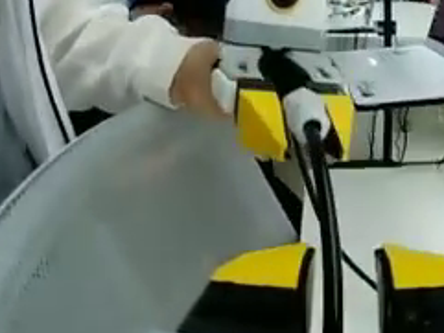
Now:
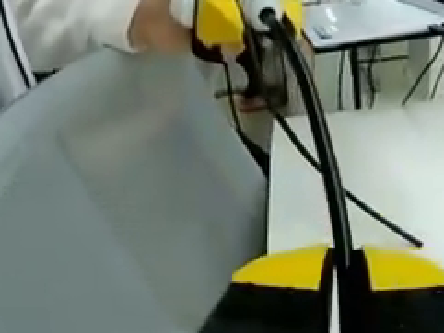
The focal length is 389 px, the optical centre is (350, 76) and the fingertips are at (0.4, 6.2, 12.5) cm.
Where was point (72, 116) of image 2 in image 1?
[108, 176]
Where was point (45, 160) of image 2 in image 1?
[80, 224]
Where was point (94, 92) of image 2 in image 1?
[132, 152]
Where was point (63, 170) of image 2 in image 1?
[99, 233]
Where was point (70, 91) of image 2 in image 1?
[108, 151]
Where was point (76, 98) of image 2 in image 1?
[113, 158]
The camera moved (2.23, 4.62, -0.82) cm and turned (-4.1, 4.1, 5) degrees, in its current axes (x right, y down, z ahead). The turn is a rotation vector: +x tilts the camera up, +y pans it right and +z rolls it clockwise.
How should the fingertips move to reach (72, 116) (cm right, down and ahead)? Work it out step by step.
In image 1: (108, 176)
Lens distortion: too large to triangulate
Depth by eye ≈ 24.1 cm
Right of the camera ≈ -21.2 cm
Down from the camera ≈ 3.1 cm
Offset = (right, down, depth) − fingertips = (-21.2, 3.1, 24.1) − (0.4, 6.2, 12.5) = (-21.6, -3.1, 11.6) cm
Between the fingers? no
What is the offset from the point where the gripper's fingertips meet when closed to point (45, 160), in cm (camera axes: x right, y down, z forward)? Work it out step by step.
In image 1: (80, 224)
Lens distortion: too large to triangulate
Depth by eye ≈ 19.8 cm
Right of the camera ≈ -20.6 cm
Down from the camera ≈ 5.7 cm
Offset = (right, down, depth) − fingertips = (-20.6, 5.7, 19.8) − (0.4, 6.2, 12.5) = (-21.0, -0.5, 7.3) cm
Between the fingers? no
